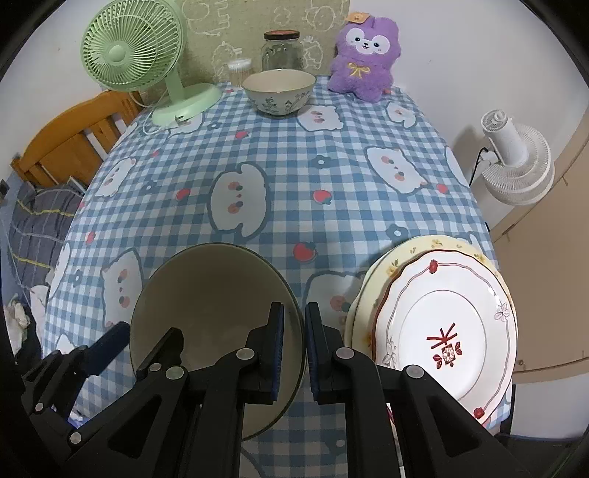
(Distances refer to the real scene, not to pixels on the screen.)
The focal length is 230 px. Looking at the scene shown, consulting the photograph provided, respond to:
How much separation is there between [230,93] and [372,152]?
0.35 m

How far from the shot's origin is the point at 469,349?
0.16 meters

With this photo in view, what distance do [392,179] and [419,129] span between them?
0.591ft

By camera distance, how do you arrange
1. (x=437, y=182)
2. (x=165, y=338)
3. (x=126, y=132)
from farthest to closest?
1. (x=126, y=132)
2. (x=437, y=182)
3. (x=165, y=338)

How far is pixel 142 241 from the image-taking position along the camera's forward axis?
25.1 cm

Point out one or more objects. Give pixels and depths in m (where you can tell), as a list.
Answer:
- green desk fan [144,63]
- glass jar [282,50]
- smaller flower-patterned bowl [279,91]
- white floor fan [515,166]
- cotton-swab pot [240,70]: 0.365 m
- purple plush toy [363,59]

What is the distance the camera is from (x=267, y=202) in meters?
0.27

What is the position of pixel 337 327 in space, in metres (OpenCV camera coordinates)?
(0.043, 0.072, 0.206)

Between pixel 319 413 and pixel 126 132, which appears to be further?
pixel 126 132

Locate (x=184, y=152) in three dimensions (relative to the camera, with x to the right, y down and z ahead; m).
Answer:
(-0.181, -0.167, 0.323)

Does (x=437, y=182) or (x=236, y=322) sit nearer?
(x=236, y=322)

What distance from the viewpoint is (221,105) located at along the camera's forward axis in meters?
0.38

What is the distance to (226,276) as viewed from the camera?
0.14 meters

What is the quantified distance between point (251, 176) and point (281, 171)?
41 mm

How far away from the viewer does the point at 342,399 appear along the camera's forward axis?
0.06 meters

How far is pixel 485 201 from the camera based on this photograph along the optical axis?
838 mm

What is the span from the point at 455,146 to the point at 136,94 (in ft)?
3.44

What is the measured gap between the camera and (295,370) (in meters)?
0.10
